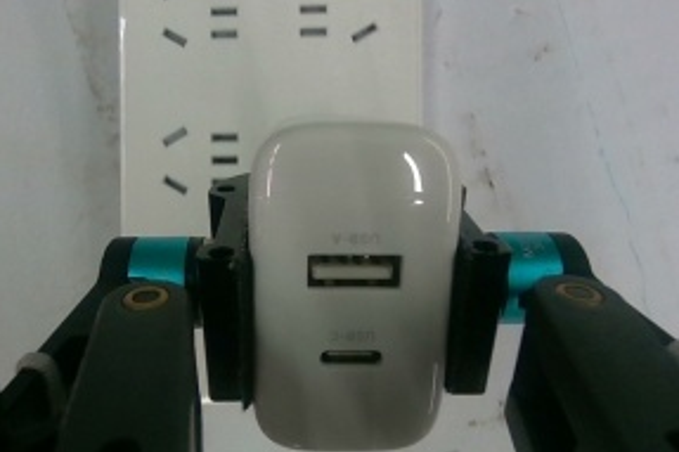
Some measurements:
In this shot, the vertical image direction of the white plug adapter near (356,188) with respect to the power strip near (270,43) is down.
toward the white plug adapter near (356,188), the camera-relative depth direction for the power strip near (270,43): closer
